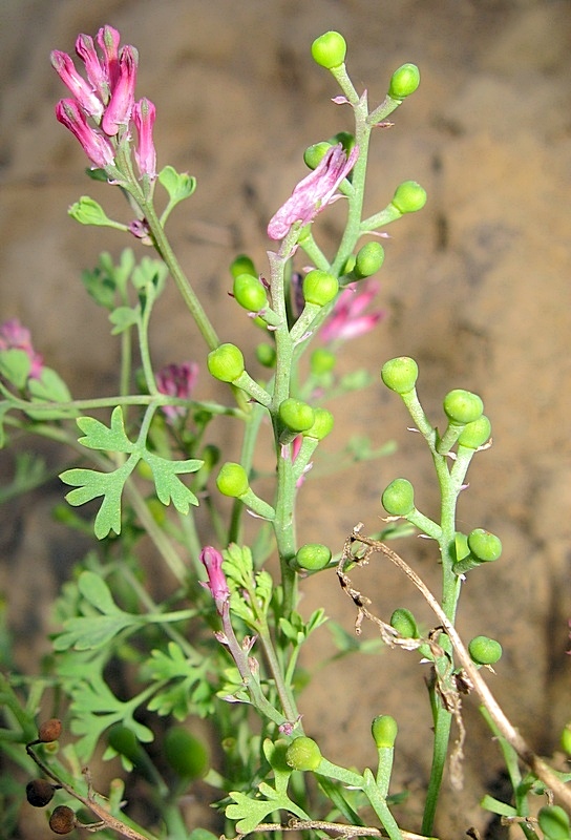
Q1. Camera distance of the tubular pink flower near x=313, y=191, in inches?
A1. Depth: 4.6in.

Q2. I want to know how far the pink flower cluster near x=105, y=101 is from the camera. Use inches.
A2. Estimated at 4.9in.

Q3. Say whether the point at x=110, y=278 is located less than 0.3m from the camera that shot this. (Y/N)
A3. Y

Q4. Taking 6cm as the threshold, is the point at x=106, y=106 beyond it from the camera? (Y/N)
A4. Y

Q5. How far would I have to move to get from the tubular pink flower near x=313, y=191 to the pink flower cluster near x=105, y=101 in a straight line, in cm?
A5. roughly 2.5cm

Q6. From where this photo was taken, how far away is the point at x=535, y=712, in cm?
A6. The depth is 17.5cm.

